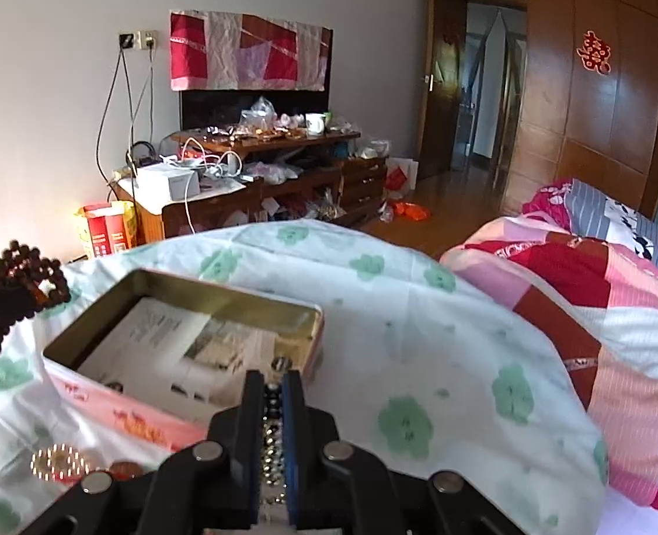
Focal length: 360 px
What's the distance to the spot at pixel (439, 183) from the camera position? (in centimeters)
341.7
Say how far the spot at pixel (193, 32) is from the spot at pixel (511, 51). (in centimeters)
415.9
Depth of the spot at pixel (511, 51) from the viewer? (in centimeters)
350.0
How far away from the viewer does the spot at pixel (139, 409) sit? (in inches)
7.6
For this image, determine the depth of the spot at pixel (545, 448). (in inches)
9.2
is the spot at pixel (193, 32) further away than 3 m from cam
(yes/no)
no
